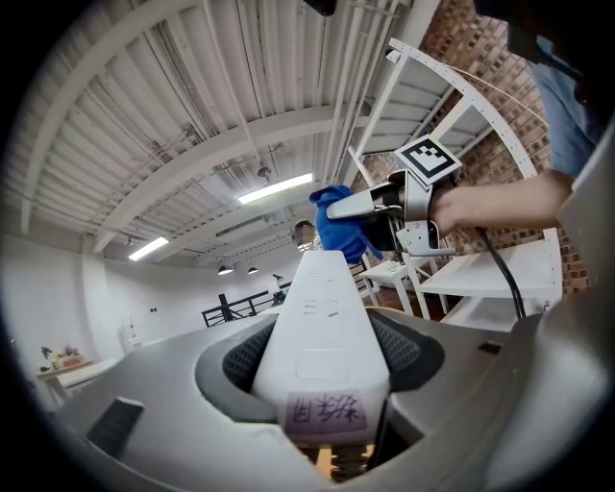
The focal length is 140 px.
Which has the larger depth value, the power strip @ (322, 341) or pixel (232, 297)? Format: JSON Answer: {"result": "pixel (232, 297)"}
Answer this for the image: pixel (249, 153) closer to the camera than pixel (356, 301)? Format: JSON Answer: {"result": false}
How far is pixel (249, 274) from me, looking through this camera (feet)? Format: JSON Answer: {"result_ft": 14.7}
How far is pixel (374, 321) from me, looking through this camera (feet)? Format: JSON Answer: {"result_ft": 0.2}
